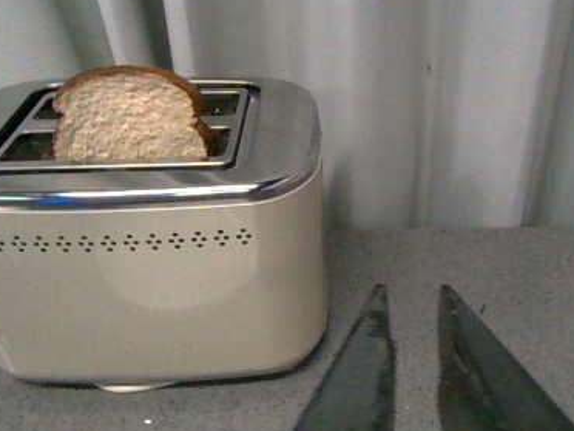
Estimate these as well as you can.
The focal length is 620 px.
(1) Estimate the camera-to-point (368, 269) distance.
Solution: 0.570 m
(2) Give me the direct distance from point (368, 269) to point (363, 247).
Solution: 0.032 m
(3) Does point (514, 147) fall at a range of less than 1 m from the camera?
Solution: Yes
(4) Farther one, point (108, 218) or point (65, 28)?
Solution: Point (65, 28)
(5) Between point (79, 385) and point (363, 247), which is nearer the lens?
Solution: Point (79, 385)
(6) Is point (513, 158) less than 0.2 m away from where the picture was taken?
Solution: No
